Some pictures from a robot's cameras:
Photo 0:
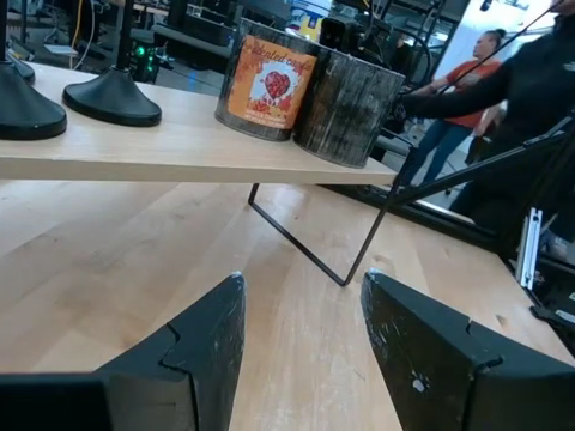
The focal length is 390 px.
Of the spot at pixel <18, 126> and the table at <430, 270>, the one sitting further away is the table at <430, 270>.
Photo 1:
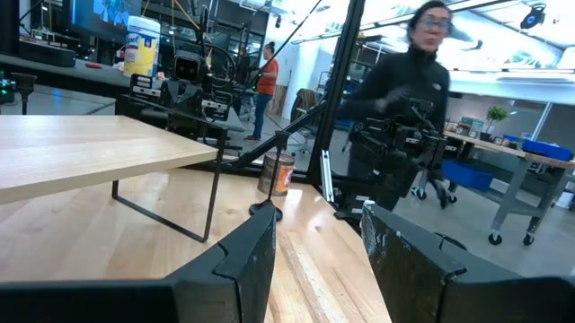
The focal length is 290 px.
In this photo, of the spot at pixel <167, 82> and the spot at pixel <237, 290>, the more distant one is the spot at pixel <167, 82>.
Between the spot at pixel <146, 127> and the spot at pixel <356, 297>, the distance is 15.2in.
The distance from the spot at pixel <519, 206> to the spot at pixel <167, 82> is 130.0in.
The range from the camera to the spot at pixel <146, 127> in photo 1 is 16.9in.
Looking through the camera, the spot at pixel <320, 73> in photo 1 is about 167.1in away.
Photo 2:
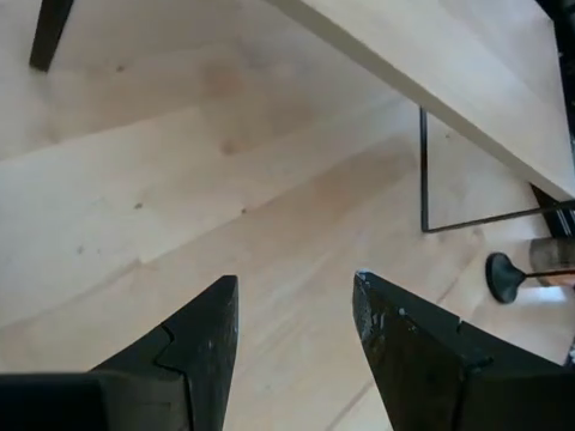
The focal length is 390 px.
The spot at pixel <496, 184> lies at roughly 23.2in from the camera.
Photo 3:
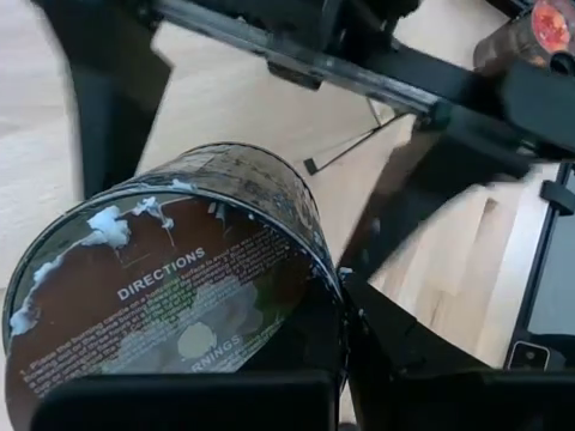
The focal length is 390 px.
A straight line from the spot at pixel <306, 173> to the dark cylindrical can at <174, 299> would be 13.3in long.
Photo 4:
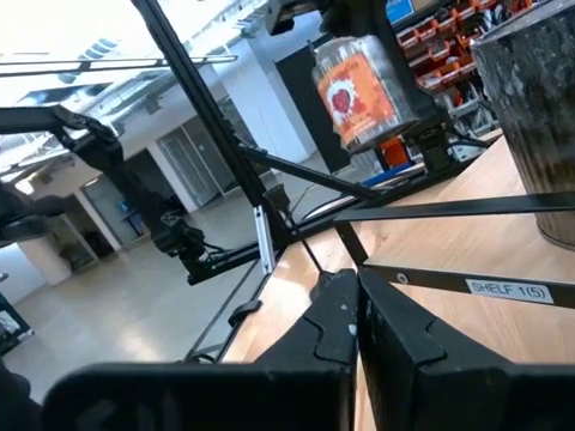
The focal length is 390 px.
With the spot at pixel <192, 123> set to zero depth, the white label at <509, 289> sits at -192.5in.
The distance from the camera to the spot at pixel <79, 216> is 205.7in.
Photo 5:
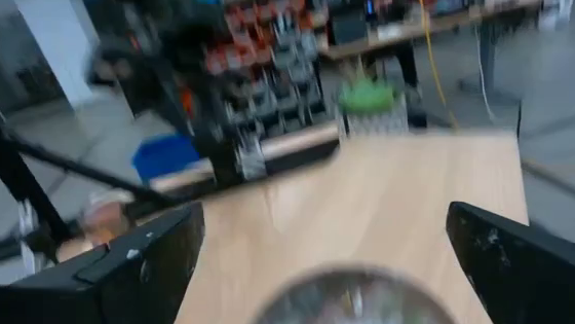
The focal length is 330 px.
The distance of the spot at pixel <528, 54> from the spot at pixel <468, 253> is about 178.4in.
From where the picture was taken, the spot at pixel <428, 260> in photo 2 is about 17.6in away.
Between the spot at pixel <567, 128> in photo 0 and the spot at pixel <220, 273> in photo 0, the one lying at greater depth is the spot at pixel <567, 128> in photo 0.
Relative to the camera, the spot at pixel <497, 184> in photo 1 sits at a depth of 113.2in.
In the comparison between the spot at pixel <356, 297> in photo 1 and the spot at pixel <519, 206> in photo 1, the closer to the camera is the spot at pixel <356, 297> in photo 1.
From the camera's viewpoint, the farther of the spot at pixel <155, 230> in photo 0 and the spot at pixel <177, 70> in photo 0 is the spot at pixel <177, 70> in photo 0.
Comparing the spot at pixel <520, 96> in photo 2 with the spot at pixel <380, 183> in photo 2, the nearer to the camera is the spot at pixel <520, 96> in photo 2.
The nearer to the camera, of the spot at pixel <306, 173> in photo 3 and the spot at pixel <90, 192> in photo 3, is the spot at pixel <90, 192> in photo 3.
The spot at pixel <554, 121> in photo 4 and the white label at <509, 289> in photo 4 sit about 2.7in from each other.
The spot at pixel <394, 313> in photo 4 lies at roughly 2.9in from the camera.
